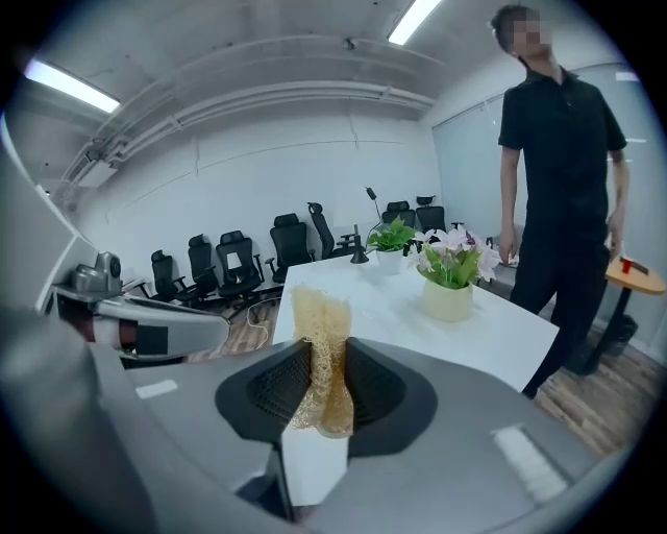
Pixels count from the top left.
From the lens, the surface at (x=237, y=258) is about 1.93 m away.
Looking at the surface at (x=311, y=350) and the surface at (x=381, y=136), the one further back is the surface at (x=381, y=136).
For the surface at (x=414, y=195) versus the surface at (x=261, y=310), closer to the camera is the surface at (x=261, y=310).
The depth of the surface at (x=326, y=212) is 2.19 m.
